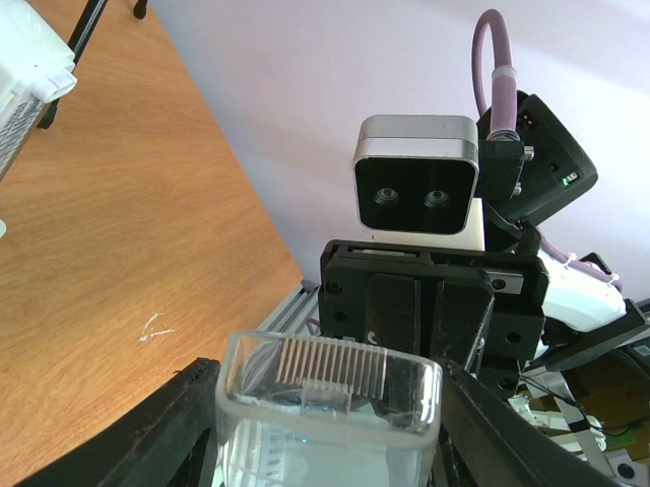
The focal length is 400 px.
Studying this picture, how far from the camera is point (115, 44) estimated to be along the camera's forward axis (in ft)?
1.79

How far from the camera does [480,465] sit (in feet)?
0.18

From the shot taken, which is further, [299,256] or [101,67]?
[299,256]

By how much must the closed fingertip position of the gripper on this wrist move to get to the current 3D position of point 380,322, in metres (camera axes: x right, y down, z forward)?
(0.022, -0.003, 0.057)

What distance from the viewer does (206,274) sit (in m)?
0.49

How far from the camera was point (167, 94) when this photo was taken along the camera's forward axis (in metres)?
0.61

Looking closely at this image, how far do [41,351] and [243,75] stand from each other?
0.58m

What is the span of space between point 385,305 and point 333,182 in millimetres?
582

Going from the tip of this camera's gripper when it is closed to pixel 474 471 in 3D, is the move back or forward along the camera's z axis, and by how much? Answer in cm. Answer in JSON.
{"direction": "back", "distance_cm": 3.9}

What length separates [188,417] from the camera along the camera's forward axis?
69mm

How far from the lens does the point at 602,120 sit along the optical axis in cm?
61.8

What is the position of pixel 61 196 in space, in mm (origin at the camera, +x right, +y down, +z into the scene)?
(-238, -41, 361)

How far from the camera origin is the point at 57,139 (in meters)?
0.39

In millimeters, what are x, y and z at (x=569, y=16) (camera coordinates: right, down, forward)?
(372, -336, 591)

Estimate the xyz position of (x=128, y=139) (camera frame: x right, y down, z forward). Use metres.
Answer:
(-0.235, -0.123, 0.480)

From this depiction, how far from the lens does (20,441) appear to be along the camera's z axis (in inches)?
9.96

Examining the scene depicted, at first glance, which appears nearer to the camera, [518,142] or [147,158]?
[518,142]

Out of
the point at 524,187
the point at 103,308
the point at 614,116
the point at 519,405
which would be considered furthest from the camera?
the point at 614,116

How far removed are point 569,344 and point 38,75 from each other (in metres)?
0.50

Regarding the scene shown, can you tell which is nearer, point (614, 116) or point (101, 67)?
point (101, 67)

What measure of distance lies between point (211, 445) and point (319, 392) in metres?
0.03

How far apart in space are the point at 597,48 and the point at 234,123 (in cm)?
60.1

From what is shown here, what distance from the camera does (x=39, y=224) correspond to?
0.33 metres

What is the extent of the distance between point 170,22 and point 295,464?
832 mm

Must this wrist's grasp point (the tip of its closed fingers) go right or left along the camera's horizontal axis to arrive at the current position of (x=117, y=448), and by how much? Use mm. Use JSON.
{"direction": "left", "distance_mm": 31}

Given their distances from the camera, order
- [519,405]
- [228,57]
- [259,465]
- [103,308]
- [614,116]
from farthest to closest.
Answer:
[228,57], [614,116], [519,405], [103,308], [259,465]

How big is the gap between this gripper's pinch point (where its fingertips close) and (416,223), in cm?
8.1
